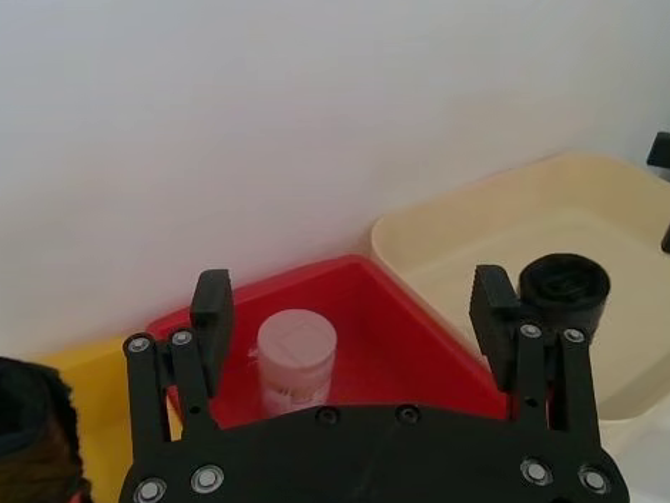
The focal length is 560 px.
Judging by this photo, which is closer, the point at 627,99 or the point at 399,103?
the point at 399,103

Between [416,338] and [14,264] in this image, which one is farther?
[416,338]

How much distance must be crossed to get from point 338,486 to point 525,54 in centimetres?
48.8

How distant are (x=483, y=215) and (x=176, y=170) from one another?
0.36 m

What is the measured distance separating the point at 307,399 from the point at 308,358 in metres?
0.03

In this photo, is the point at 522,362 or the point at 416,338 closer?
the point at 522,362

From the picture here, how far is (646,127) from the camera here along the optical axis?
760 mm

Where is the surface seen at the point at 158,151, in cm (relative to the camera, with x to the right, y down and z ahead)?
(-10.2, -5.8, 32.4)

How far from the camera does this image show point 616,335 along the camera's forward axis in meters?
0.54

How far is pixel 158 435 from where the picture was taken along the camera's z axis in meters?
0.13

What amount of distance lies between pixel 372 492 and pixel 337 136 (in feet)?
1.11

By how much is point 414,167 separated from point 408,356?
6.62 inches

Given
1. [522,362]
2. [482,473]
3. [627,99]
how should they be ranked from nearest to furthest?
[482,473] < [522,362] < [627,99]

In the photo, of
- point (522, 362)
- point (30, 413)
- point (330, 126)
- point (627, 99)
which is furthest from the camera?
point (627, 99)

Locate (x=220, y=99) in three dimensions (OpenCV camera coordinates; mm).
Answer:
(-69, -91, 334)

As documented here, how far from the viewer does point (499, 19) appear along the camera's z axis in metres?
0.45

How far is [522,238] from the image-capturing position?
64.6 cm

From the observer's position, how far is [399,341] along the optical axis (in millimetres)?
432

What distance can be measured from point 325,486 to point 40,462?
159 millimetres

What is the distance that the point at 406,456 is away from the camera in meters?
0.11

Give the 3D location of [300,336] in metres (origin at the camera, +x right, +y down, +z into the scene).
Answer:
(-0.023, 0.056, 0.368)

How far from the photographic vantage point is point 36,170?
0.29 m

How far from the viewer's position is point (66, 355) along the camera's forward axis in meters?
0.35
